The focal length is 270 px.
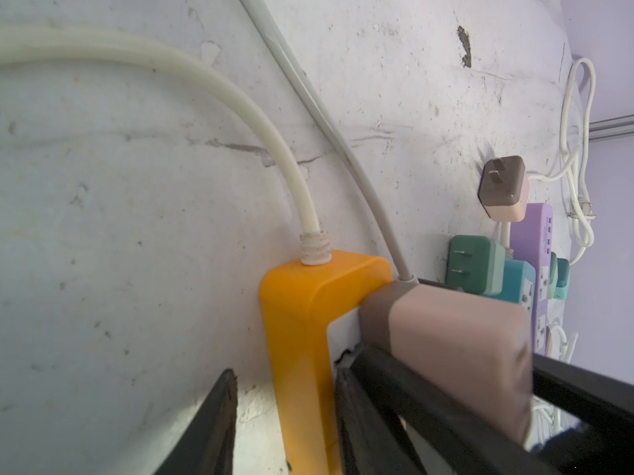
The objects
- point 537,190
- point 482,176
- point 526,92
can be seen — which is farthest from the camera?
point 537,190

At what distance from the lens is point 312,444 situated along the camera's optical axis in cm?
10.3

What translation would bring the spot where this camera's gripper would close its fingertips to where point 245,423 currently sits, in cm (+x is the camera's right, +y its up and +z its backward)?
(-1.9, -2.2, -1.5)

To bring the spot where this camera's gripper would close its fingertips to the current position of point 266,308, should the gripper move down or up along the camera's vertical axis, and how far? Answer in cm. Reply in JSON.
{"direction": "up", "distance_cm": 2.3}

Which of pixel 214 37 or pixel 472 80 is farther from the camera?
pixel 472 80

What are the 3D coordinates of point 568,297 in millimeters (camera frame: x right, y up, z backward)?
(546, -124, -652)

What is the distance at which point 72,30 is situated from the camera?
0.215 ft

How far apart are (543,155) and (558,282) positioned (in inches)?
6.80

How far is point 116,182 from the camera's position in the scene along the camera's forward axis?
7.5 cm

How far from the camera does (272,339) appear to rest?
10.8 centimetres

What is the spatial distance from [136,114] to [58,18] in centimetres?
2.7

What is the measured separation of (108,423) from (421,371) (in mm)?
98

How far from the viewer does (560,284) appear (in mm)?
425

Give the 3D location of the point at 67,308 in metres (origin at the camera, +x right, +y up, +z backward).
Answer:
(-0.070, -0.019, -0.068)

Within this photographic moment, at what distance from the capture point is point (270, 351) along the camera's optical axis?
0.11 m

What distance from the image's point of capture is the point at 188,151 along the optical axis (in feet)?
0.29

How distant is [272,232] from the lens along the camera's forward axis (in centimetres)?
11.3

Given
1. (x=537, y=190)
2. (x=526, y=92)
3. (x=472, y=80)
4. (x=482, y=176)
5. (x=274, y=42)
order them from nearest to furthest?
(x=274, y=42)
(x=472, y=80)
(x=482, y=176)
(x=526, y=92)
(x=537, y=190)

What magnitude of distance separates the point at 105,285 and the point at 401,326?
3.65 inches

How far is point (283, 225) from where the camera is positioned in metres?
0.12

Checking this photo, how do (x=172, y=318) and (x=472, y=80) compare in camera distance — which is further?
(x=472, y=80)

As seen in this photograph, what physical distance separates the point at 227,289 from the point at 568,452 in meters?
0.13

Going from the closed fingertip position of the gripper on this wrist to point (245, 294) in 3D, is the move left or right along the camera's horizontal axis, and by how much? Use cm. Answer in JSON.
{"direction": "left", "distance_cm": 1.8}

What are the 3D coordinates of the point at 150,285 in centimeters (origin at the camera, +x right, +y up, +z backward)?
(-5.5, -1.5, -8.2)

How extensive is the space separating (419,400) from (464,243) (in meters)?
0.17

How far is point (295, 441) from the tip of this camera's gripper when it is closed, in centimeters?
3.5

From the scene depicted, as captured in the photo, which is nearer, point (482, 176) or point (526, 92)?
point (482, 176)
